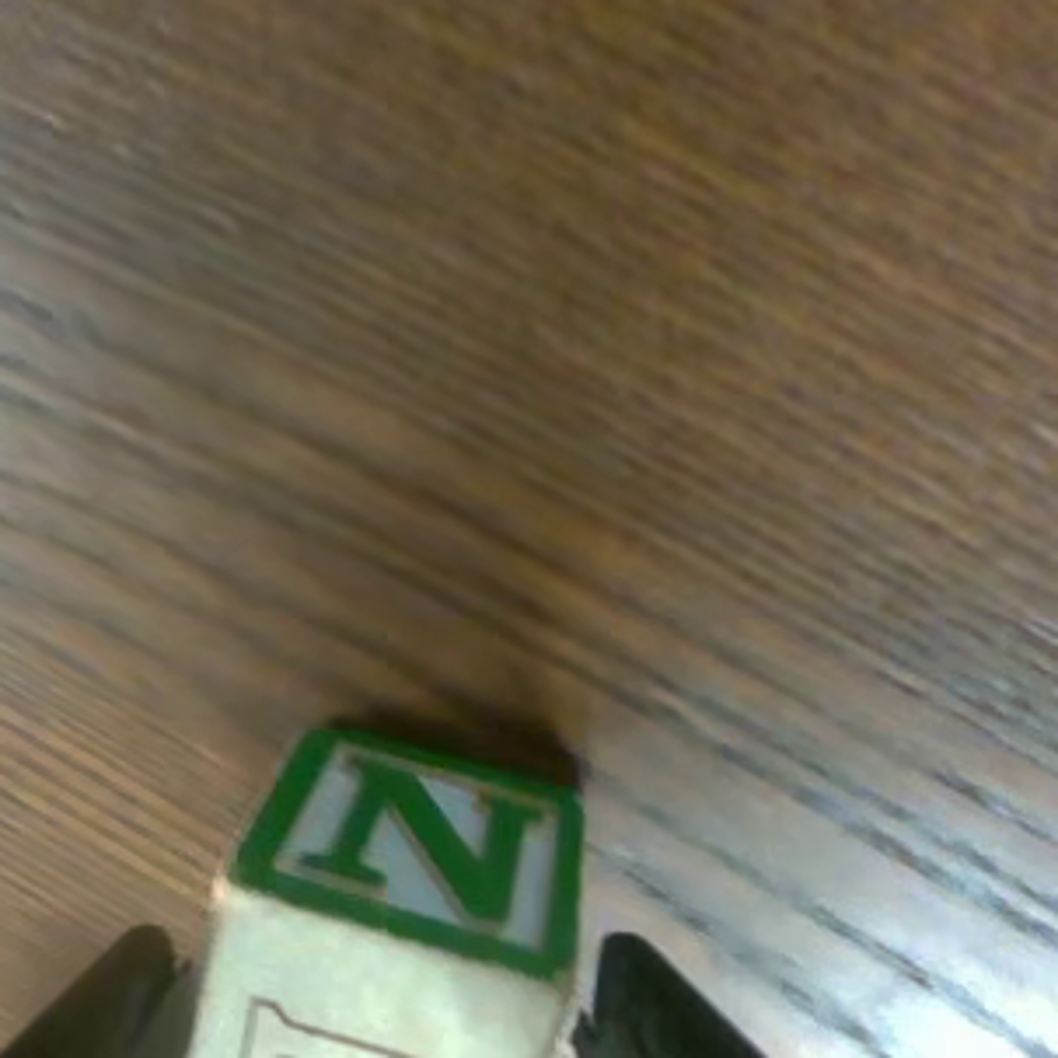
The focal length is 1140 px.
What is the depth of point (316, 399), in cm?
10.6
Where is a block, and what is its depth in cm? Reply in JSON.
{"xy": [399, 892], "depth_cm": 9.1}
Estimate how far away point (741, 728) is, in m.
0.108
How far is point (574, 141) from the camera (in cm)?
9.5
